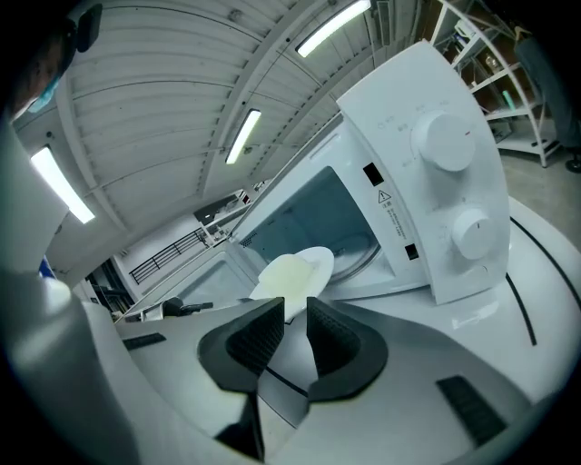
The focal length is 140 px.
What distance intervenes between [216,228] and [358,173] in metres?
3.22

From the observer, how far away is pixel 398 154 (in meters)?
0.09

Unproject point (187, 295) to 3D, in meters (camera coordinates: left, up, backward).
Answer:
(0.218, -0.136, -0.229)

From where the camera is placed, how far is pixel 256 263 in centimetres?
35.4

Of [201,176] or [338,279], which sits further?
[201,176]

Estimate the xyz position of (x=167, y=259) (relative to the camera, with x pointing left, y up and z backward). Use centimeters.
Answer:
(446.4, -104.0, -386.5)

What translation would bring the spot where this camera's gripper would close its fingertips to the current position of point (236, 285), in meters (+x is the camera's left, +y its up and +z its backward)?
(0.129, -0.082, -0.202)

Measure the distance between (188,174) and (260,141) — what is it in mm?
1854

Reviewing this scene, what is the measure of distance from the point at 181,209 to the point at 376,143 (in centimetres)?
389.2

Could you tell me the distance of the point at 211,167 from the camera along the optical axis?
234.9 cm

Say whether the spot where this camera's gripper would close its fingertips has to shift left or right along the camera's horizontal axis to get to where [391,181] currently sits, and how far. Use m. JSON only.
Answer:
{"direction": "right", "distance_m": 0.102}

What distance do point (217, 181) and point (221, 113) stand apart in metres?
2.00

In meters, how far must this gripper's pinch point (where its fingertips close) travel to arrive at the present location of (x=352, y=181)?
0.14

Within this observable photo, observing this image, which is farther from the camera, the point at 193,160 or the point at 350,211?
the point at 193,160

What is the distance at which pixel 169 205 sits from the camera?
102.74 inches

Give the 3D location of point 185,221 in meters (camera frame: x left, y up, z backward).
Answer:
(3.837, 0.330, -4.220)

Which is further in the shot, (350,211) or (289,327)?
(350,211)

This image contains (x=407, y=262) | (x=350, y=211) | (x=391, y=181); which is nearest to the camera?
(x=391, y=181)

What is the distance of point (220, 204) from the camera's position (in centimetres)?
431.6

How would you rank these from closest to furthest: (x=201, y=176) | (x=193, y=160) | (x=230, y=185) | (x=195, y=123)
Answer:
1. (x=195, y=123)
2. (x=193, y=160)
3. (x=201, y=176)
4. (x=230, y=185)

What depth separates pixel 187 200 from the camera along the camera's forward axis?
290.6cm

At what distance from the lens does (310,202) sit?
19.30 inches

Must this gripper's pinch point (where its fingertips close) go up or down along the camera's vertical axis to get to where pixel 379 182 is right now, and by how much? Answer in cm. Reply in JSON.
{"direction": "up", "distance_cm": 10.4}

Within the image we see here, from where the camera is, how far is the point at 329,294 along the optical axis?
0.862 feet

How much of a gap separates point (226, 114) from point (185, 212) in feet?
8.59

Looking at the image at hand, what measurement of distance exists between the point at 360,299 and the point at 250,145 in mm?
3135

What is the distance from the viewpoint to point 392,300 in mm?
179
